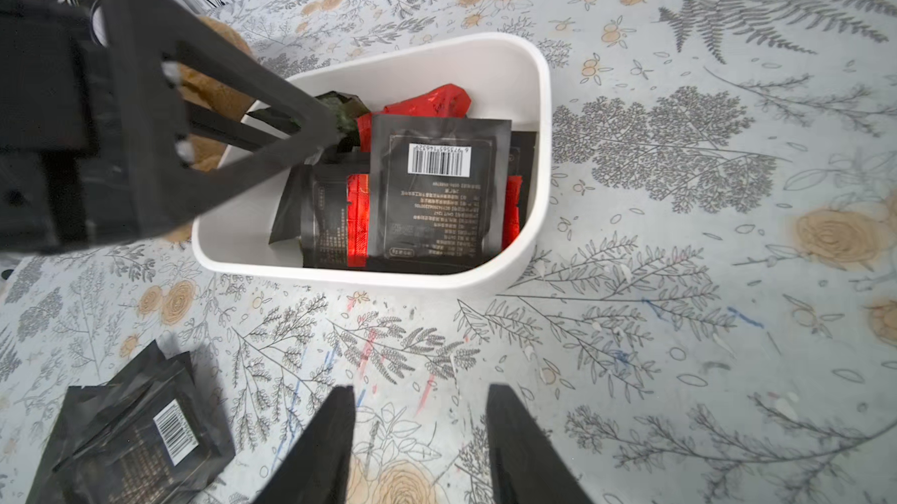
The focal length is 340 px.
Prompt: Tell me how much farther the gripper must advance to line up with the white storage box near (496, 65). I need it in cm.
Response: ~18 cm

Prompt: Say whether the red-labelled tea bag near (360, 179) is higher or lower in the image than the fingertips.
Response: Higher

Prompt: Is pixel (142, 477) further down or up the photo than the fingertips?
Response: Down

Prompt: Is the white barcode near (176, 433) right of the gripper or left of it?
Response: Left

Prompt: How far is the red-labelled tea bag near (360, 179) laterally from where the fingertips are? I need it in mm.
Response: 38 mm to the left

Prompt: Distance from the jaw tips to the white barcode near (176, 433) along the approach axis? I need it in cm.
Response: ~8 cm

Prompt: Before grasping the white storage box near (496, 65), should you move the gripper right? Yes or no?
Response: Yes

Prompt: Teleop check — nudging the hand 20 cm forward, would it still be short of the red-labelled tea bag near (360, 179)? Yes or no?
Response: No

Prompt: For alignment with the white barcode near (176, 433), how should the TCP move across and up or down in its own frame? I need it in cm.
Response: 17 cm to the left, 14 cm down

